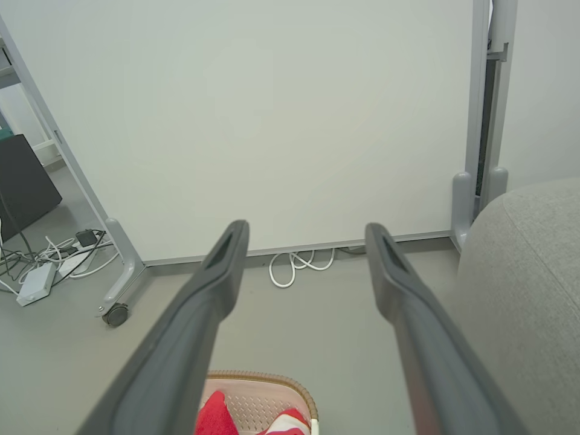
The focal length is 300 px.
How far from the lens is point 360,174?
0.695 meters

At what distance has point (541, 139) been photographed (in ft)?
1.927

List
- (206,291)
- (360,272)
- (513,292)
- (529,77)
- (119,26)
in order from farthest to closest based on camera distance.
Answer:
1. (360,272)
2. (119,26)
3. (529,77)
4. (513,292)
5. (206,291)

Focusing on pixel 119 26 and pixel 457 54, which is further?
pixel 119 26

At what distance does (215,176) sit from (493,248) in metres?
0.614

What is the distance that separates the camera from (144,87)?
665 millimetres

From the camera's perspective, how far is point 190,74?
2.083ft

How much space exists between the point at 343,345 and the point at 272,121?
513 mm

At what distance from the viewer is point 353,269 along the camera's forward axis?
819mm

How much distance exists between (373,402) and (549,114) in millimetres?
670

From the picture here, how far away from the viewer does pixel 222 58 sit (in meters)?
0.608

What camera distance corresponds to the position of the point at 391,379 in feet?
1.772

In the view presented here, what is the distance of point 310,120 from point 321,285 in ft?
1.394

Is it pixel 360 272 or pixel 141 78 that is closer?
pixel 141 78

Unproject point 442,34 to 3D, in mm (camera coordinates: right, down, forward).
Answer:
(285, -343, 523)

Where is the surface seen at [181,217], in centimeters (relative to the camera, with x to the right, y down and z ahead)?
(-30.1, 0.1, 84.2)

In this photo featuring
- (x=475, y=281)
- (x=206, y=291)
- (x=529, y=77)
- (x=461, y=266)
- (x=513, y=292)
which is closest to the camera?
(x=206, y=291)

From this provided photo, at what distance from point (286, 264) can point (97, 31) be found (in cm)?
71.7

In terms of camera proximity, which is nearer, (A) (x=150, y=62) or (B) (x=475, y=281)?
(B) (x=475, y=281)

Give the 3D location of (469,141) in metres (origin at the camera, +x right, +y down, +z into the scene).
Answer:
(0.392, -0.166, 0.617)

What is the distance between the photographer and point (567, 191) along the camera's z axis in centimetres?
33.6

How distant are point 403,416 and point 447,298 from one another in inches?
11.21

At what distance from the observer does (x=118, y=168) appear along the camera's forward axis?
78.9 cm
